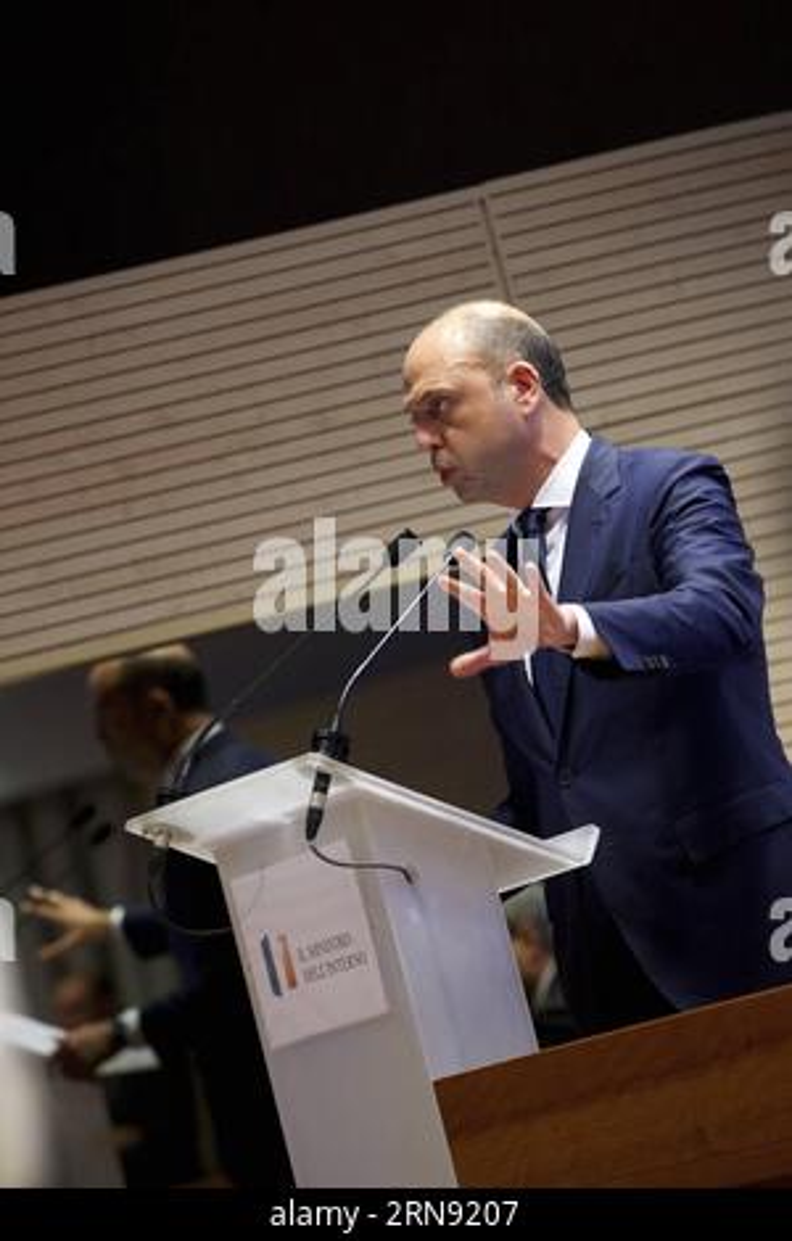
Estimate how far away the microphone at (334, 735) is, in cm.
570.3
